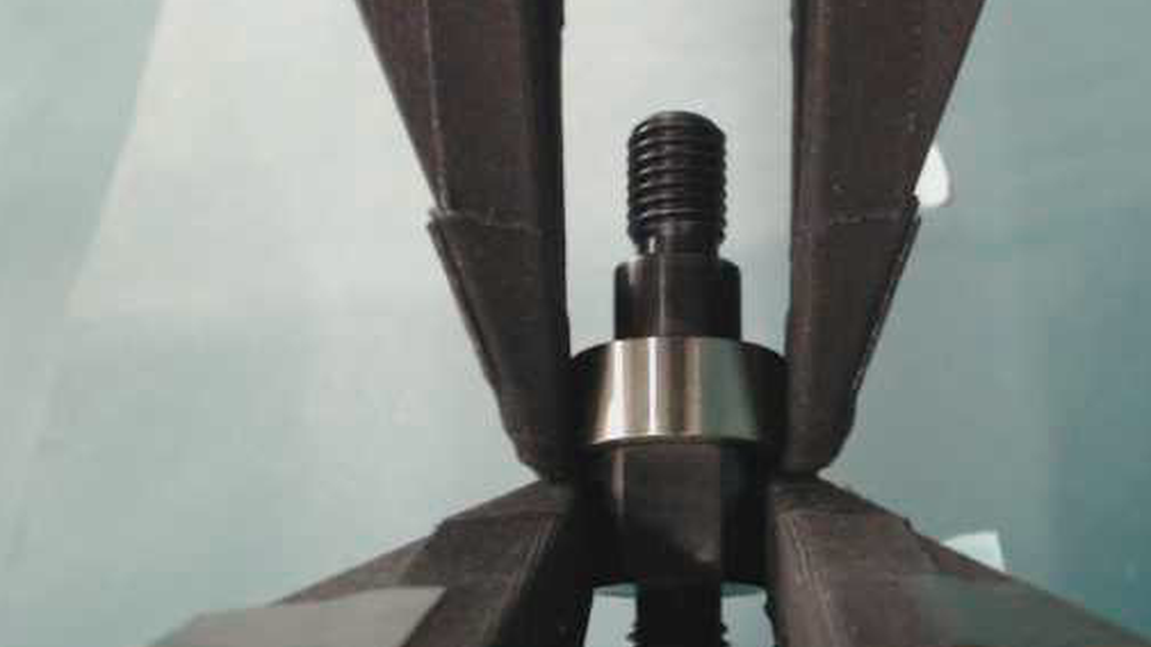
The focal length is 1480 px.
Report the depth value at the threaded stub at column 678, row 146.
approx. 0.162 metres
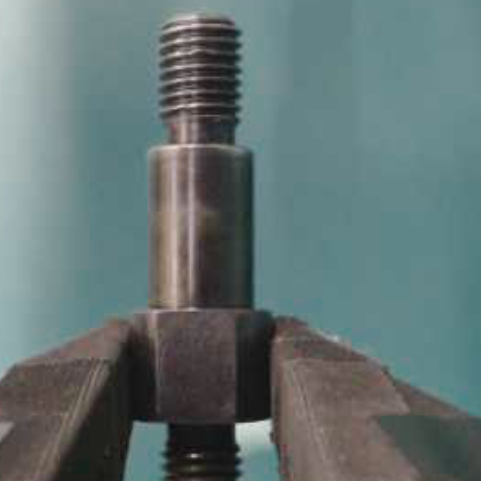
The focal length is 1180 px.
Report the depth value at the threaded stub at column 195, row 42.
approx. 0.155 metres
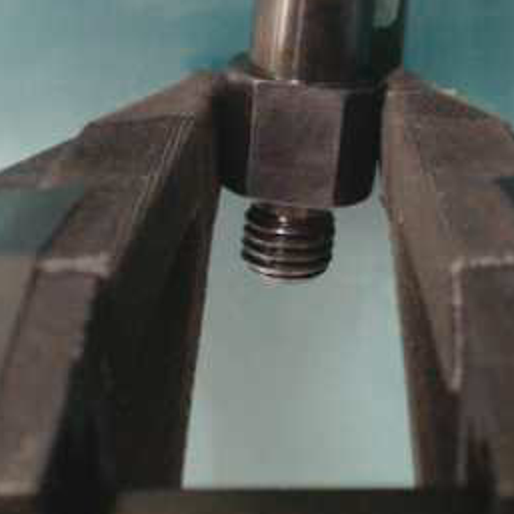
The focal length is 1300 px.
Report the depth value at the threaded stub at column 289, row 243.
approx. 0.161 metres
